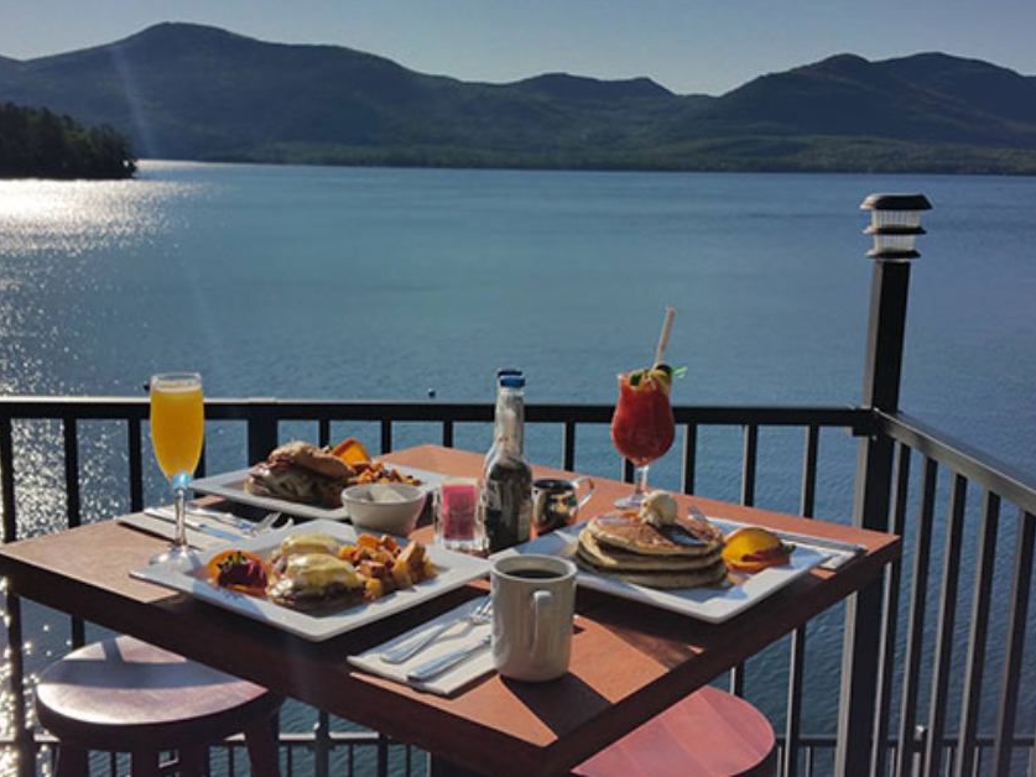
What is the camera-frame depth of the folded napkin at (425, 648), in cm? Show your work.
Edges: (351, 665), (491, 598)
Real size parallel to the image plane ≈ 17.5 cm
Apparent size = √((491 - 351)² + (665 - 598)²) = 155 px
Focal length ≈ 1090 px
Depth = focal length · real size / apparent size = 1090 · 17.5 / 155 = 123.1 cm
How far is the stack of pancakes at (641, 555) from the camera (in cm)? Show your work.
Edges: (573, 553), (725, 563)
Real size parallel to the image plane ≈ 20.3 cm
Apparent size = √((725 - 573)² + (563 - 553)²) = 152 px
Depth = focal length · real size / apparent size = 1090 · 20.3 / 152 = 145.6 cm
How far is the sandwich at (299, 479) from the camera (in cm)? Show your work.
Edges: (253, 465), (350, 484)
Real size parallel to the image plane ≈ 16.9 cm
Apparent size = √((350 - 253)² + (484 - 465)²) = 99 px
Depth = focal length · real size / apparent size = 1090 · 16.9 / 99 = 186.1 cm
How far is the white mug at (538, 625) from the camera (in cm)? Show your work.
Edges: (533, 554), (533, 683)
Real size parallel to the image plane ≈ 13.9 cm
Apparent size = 683 - 554 = 129 px
Depth = focal length · real size / apparent size = 1090 · 13.9 / 129 = 117.4 cm
